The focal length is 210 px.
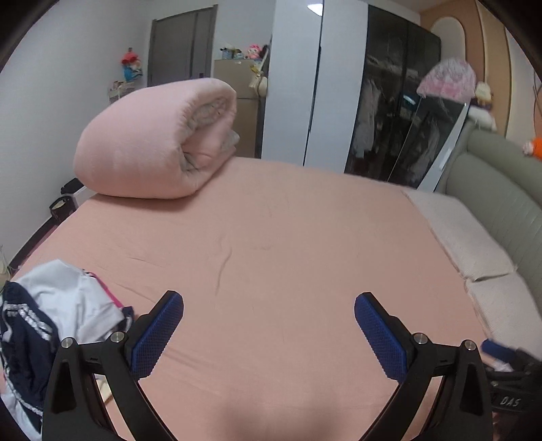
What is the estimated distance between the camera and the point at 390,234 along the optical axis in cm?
58.8

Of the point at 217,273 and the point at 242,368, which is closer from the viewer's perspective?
the point at 242,368

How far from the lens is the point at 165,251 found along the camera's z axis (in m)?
0.459

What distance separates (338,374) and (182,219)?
542 mm

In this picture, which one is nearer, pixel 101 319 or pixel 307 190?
pixel 101 319

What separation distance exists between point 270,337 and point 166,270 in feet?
0.866

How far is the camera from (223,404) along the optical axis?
219 mm

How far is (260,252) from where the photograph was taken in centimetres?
48.8

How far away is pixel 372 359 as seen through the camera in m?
0.283

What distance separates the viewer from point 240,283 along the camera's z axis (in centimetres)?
41.2

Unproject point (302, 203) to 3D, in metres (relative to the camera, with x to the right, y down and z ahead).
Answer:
(0.112, -0.087, 0.692)

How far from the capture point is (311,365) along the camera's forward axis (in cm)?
28.1

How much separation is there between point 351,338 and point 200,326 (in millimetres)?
273

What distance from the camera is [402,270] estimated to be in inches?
18.40

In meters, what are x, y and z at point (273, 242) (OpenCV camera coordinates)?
(0.012, 0.032, 0.522)

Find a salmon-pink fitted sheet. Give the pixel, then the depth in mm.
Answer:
(271, 237), 535 mm

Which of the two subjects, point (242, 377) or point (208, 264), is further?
point (208, 264)

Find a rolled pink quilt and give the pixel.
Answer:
(152, 145)

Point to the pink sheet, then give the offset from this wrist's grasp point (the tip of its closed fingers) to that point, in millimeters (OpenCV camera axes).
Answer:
[288, 244], offset (49, 4, 388)

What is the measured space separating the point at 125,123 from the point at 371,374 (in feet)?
2.839
